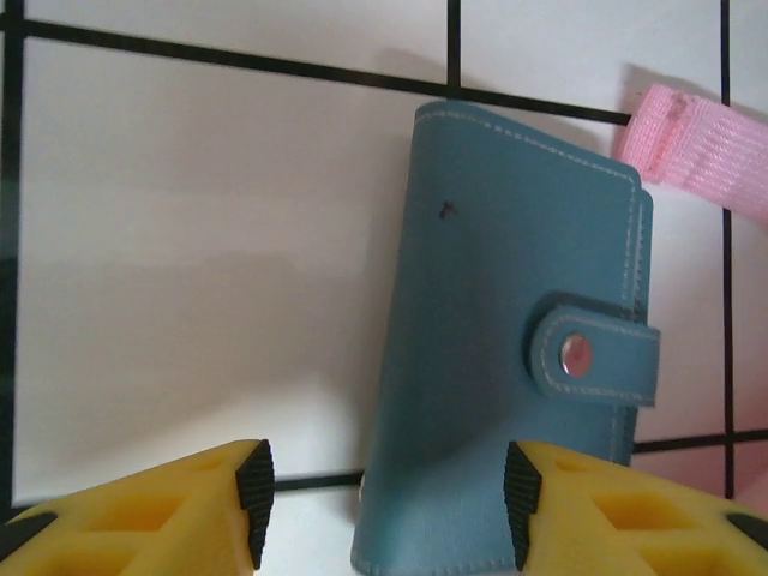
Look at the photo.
### Is a small rightward camera yaw a good way to centre the blue wallet?
Yes

### Dragging the blue wallet to the right in the image: away from the centre or toward the centre?
Away from the centre

